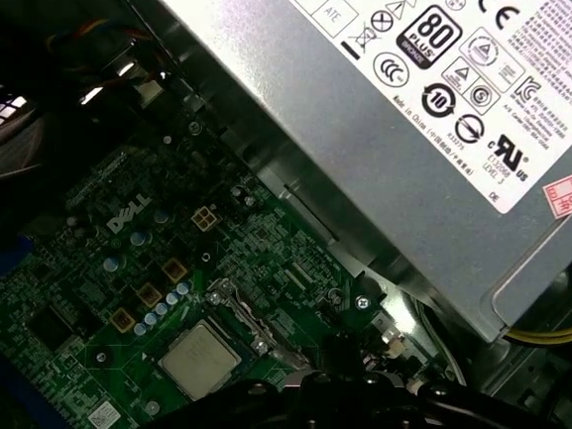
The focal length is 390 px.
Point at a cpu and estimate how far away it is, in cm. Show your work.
Location: (200, 360)
Edge pixels: (176, 383), (223, 339)
Size in the image = √((223 − 176)² + (383 − 339)²) = 64 px
Actual size ≈ 3.3 cm
Depth = focal length × actual size / size in the image = 390 × 3.3 / 64 = 20.1 cm
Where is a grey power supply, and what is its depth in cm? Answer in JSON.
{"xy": [395, 103], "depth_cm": 7.7}
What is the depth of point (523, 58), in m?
0.08
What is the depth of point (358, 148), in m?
0.08
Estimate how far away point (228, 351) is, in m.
0.20
